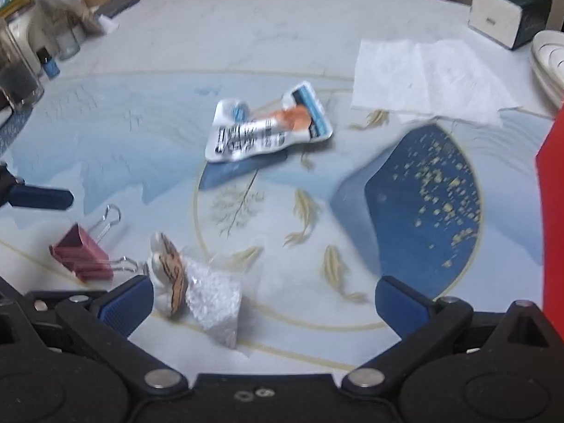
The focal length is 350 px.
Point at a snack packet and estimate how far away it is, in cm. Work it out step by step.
Location: (300, 121)
Edge pixels: (209, 134), (323, 109)
Apparent span = sqrt((323 - 209)^2 + (134 - 109)^2) = 117 px
True span ≈ 11.0 cm
Distance = focal length * true span / apparent span = 350 * 11.0 / 117 = 32.9 cm
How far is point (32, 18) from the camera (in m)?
0.479
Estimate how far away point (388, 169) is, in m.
0.288
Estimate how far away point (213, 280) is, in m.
0.218
